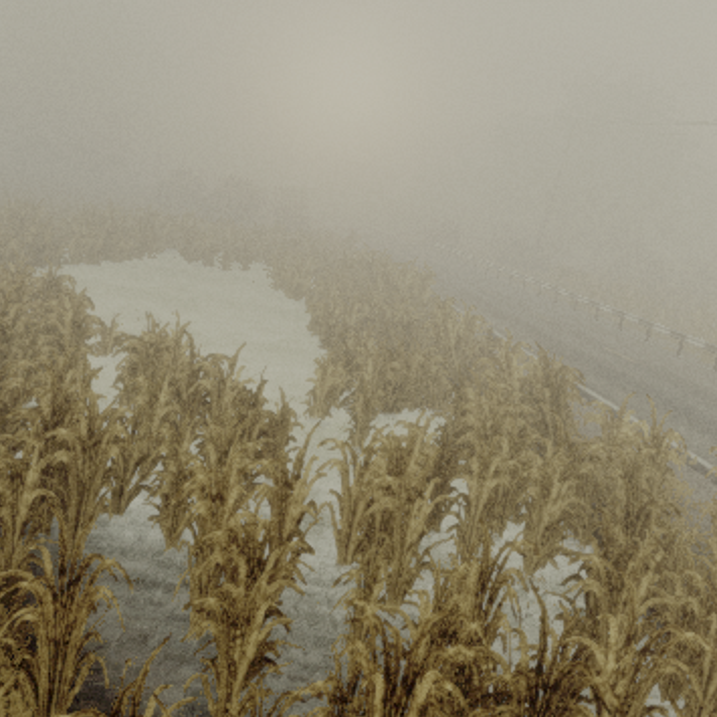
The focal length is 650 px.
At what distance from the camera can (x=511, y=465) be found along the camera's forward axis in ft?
27.7

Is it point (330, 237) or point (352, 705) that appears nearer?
point (352, 705)

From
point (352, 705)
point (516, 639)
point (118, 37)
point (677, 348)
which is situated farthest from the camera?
point (118, 37)

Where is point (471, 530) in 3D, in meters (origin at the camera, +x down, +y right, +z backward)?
(2.22, 1.52, -8.64)

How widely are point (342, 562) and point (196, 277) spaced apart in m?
22.4

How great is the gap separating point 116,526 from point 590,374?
13392 millimetres

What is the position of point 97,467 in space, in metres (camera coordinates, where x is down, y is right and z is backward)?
(1.14, -2.79, -7.48)

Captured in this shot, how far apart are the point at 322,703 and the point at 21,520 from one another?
10.9ft

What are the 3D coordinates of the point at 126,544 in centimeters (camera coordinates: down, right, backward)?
(214, -268, -815)

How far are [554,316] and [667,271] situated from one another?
2106cm

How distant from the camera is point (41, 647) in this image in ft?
16.7

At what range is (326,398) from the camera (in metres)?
12.7

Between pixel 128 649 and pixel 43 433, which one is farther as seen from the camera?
pixel 43 433

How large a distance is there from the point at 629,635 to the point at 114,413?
623 cm

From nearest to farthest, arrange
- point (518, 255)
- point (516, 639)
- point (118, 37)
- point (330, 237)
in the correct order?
point (516, 639) → point (330, 237) → point (518, 255) → point (118, 37)

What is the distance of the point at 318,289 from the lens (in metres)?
22.8

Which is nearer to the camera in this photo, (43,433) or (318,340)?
(43,433)

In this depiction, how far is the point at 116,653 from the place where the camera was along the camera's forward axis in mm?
6419
